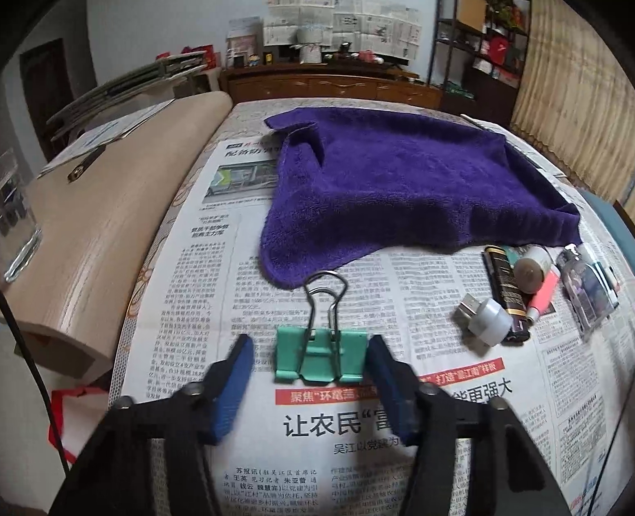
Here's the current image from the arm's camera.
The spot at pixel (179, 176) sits 22.4 cm from the camera.
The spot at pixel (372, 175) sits 22.5 cm from the camera.
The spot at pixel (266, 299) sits 14.0 cm from the camera.
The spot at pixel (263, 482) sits 7.6 cm from the camera.
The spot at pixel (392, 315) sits 13.5 cm from the camera.
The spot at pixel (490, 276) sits 15.4 cm from the camera.
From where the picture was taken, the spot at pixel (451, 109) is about 183.3 cm away.
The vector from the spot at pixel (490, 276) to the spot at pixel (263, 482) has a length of 19.1 cm.
